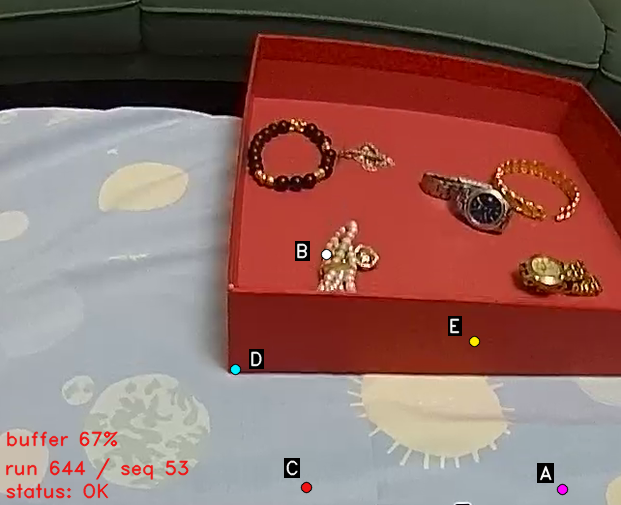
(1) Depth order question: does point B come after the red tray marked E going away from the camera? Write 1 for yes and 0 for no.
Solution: 1
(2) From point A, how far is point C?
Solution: ~10.4 centimeters
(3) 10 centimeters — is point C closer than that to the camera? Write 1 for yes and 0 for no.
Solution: 0
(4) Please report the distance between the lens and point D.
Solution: About 24.0 centimeters.
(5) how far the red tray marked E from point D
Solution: It's about 9.8 centimeters.
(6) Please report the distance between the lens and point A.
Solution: Point A sits about 21.3 centimeters away.
